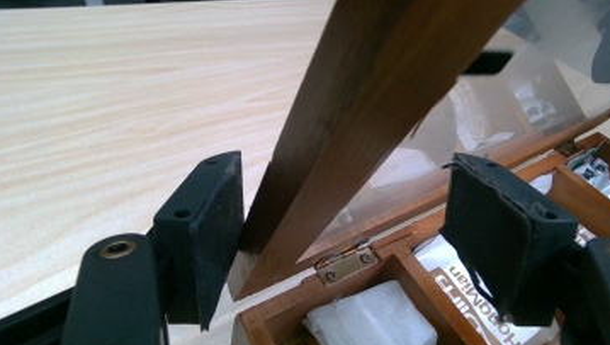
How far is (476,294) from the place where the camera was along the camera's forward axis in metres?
0.153

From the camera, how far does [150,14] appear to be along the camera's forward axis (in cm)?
33.5

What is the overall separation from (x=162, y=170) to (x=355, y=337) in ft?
0.475

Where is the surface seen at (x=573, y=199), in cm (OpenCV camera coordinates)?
(14.6, 1.5, 19.6)

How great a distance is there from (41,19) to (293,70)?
8.05 inches

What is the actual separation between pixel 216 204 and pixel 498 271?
0.062 metres

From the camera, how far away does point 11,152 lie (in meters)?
0.201

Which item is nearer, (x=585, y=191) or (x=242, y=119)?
(x=585, y=191)

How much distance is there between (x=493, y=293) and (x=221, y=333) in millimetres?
116

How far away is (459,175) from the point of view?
0.093 m

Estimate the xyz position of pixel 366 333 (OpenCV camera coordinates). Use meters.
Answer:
(0.020, 0.054, 0.123)

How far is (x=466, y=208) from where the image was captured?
0.091 m

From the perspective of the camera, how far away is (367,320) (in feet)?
0.421

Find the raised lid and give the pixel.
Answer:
(364, 102)

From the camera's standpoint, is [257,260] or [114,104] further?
[114,104]

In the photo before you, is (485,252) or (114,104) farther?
(114,104)

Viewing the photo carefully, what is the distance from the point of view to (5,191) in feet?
0.608

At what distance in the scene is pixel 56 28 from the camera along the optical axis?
291 millimetres
